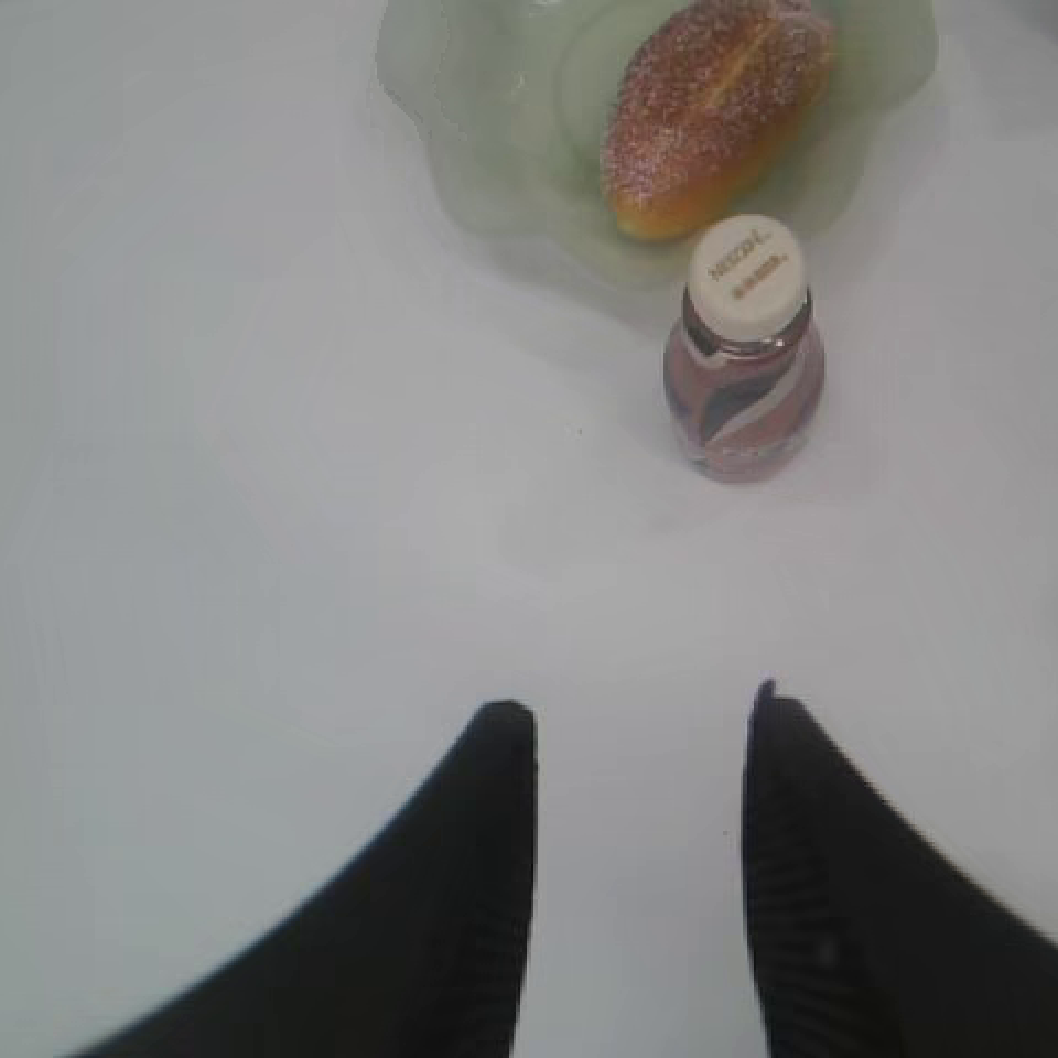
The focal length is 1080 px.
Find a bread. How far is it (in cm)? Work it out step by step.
Position in the image: (721, 87)
Endpoints: (637, 51), (772, 161)
Size in pixels = √((772 − 637)² + (161 − 51)²) = 174 px
Physical size ≈ 6.7 cm
Depth = focal length × physical size / size in pixels = 1080 × 6.7 / 174 = 41.6 cm
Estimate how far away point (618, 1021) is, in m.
0.414
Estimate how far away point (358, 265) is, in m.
0.480
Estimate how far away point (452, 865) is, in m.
0.084
